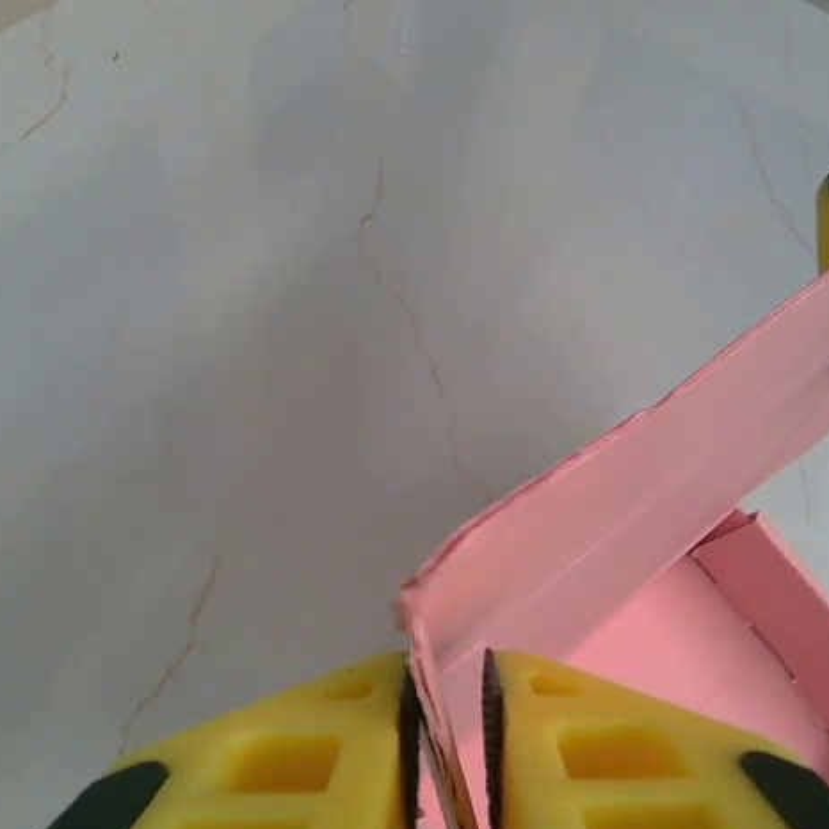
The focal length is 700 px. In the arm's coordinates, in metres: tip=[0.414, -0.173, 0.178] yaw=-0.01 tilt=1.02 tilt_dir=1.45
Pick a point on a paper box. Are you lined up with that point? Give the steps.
Paper box: pixel (536, 568)
Where the gripper would land if lowered vertically: (371, 790)
Offset right in the image ≈ 0.012 m
Offset up in the image ≈ 0.017 m
Image right, in the arm's axes = (cos(yaw), sin(yaw)) = (cos(-0.01), sin(-0.01)) = (1.000, -0.010)
Image up, in the arm's axes = (-sin(yaw), cos(yaw)) = (0.010, 1.000)
Move = offset right * image right + offset up * image up = 0.012 * (1.000, -0.010) + 0.017 * (0.010, 1.000) = (0.012, 0.017) m
Target = tip + move = (0.414, -0.173) + (0.012, 0.017) = (0.426, -0.156) m
Distance to move = sqrt(0.012^2 + 0.017^2) = 0.021 m
Lined up (within 0.02 m)? 0.021 >= 0.02, so no
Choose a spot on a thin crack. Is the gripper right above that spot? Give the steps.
Thin crack: pixel (207, 586)
Where the gripper would land if lowered vertically: (371, 790)
Offset right in the image ≈ -0.063 m
Offset up in the image ≈ 0.065 m
Image right, in the arm's axes = (cos(yaw), sin(yaw)) = (cos(-0.01), sin(-0.01)) = (1.000, -0.010)
Image up, in the arm's axes = (-sin(yaw), cos(yaw)) = (0.010, 1.000)
Move = offset right * image right + offset up * image up = -0.063 * (1.000, -0.010) + 0.065 * (0.010, 1.000) = (-0.062, 0.066) m
Target = tip + move = (0.414, -0.173) + (-0.062, 0.066) = (0.352, -0.107) m
Distance to move = sqrt((-0.062)^2 + 0.066^2) = 0.091 m
Lined up (within 0.02 m)? 0.091 >= 0.02, so no
